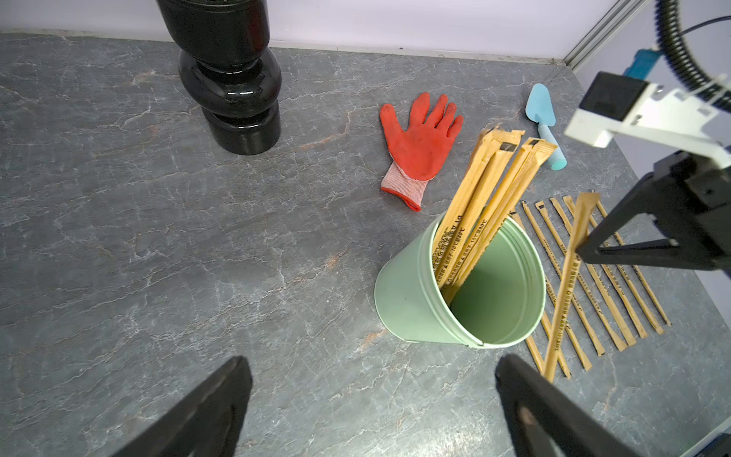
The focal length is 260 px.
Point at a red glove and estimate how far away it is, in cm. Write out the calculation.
Pixel: (420, 146)
Opposite edges: (383, 129), (445, 160)
Size in pixels = sqrt((445 - 383)^2 + (160 - 129)^2) = 69 px
True size: about 11.0 cm
Distance from the camera = focal length * true size / size in pixels = 260 * 11.0 / 69 = 41.4 cm
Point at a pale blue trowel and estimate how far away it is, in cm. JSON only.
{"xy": [539, 108], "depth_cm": 53.0}
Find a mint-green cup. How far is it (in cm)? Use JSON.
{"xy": [420, 321], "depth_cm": 22.1}
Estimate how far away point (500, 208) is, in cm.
20.0
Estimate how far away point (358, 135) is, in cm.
41.2
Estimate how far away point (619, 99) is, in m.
0.165
